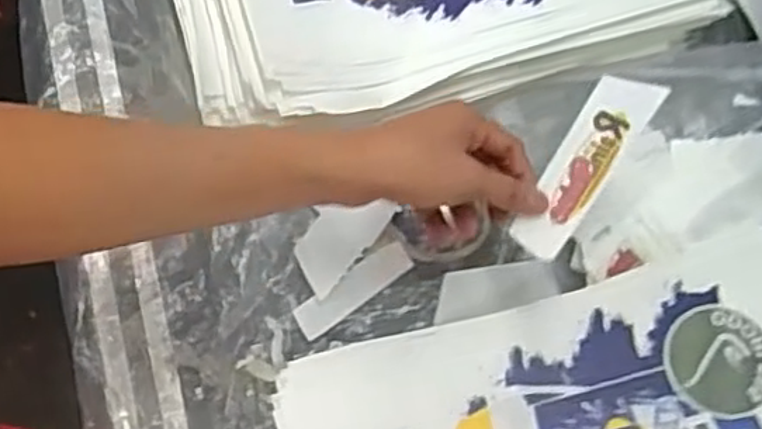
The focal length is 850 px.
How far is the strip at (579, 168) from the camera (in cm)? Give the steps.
Edges: (639, 81), (527, 253)
Actual size: about 13.1 cm
Size in pixels = sqrt((639 - 527)^2 + (253 - 81)^2) = 205 px
Depth = focal length * actual size / size in pixels = 850 * 13.1 / 205 = 54.3 cm
